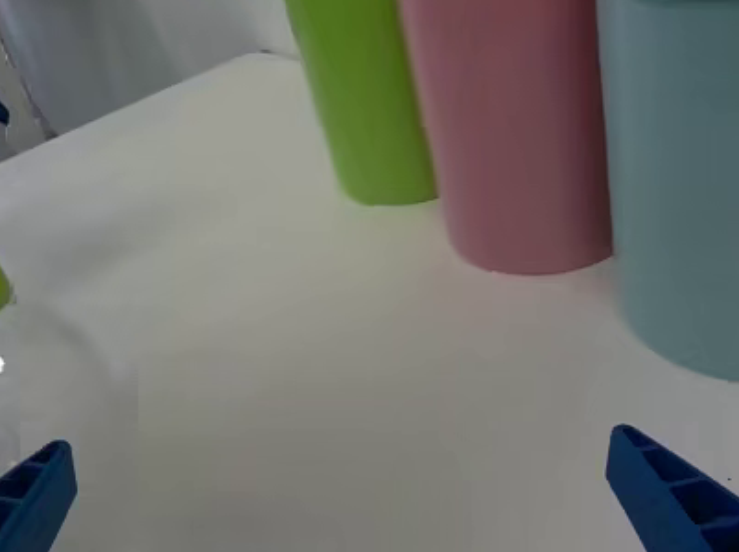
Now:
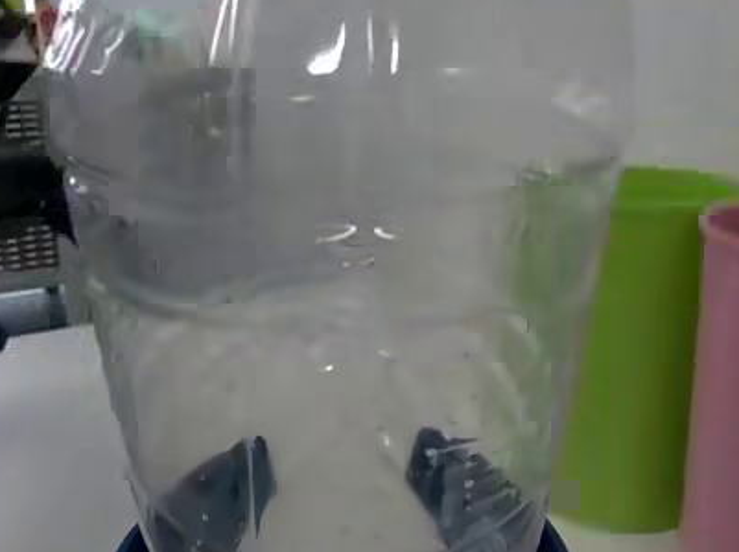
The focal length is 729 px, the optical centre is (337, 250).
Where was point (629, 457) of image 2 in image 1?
[406, 147]
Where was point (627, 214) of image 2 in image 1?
out of view
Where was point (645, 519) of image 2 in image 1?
[432, 189]
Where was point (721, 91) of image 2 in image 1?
out of view
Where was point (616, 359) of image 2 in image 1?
[375, 76]
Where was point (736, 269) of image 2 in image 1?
out of view
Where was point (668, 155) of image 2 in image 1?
out of view
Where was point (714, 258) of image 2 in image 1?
out of view
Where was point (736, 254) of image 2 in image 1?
out of view
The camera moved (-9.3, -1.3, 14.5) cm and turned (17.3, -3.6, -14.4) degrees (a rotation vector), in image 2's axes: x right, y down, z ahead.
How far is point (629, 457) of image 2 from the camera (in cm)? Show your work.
Same point in image 1: (406, 147)
Lens distortion: small
Corrected for the turn = (406, 147) rotated by (-17.3, 3.6, 14.4) degrees = (449, 393)
Disparity in x = 449 - 629 = -180 px
Pixels from centre = 449 - 337 = 112 px
Depth = (focal length * move right - pixels from centre * move ahead) / disparity = (729 * (-9.3) - 112 * 14.5) / (-180) = (-6779.7 - 1624) / (-180) = -8403.7 / (-180) = 46.7 cm
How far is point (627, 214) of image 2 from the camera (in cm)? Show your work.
Same point in image 1: out of view, so can't triangulate
Estimated depth ≈ 41.4 cm
